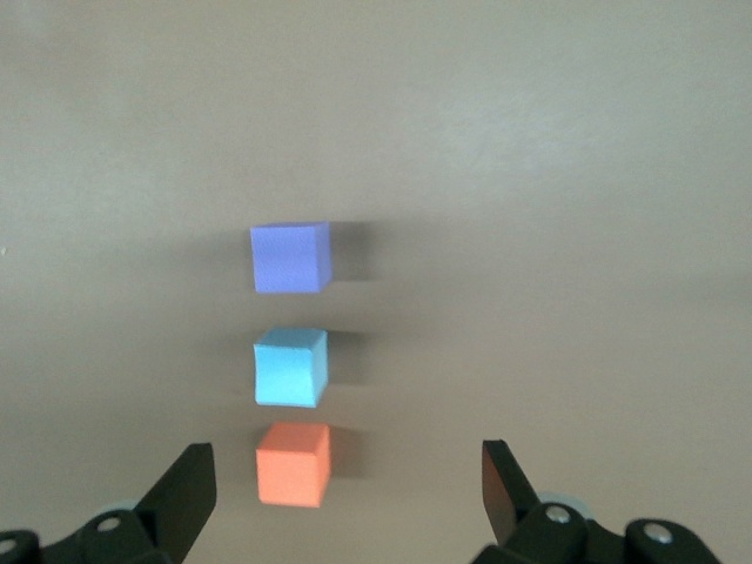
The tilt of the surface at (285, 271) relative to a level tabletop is 3°.
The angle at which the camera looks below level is 76°.
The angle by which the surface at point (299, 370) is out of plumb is 86°.
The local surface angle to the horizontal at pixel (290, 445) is 89°.
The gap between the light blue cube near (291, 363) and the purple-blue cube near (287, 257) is 4.9cm.
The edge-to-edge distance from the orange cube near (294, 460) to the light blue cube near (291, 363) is 5.3cm.
